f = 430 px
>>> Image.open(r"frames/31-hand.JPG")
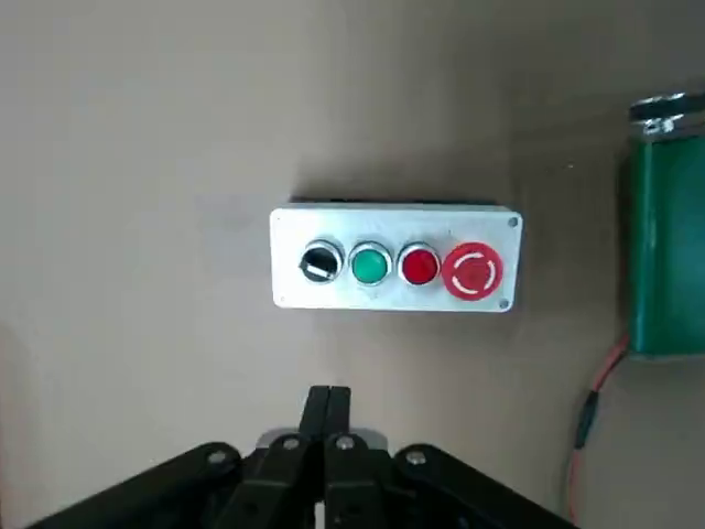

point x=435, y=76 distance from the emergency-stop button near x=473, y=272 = 157mm.
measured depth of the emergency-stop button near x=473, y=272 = 273mm.
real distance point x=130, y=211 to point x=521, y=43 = 337mm.
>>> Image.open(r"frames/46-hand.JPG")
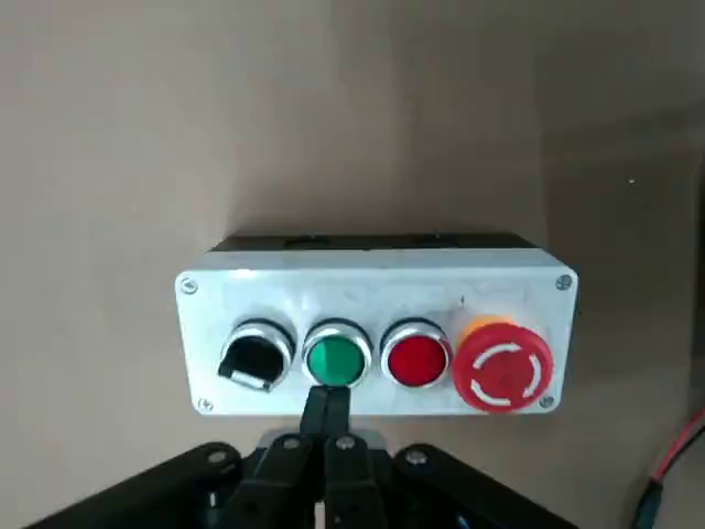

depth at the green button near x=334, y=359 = 176mm.
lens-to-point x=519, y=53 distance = 212mm.
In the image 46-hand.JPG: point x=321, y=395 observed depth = 143mm.
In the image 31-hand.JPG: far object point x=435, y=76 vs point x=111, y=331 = Point x=111, y=331.
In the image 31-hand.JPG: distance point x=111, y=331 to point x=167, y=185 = 148mm.
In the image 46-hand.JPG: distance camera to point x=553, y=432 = 278mm.
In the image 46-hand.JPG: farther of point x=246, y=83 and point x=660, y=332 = Point x=660, y=332.
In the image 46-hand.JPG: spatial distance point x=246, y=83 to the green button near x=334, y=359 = 146mm.
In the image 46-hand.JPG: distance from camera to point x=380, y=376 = 182mm.
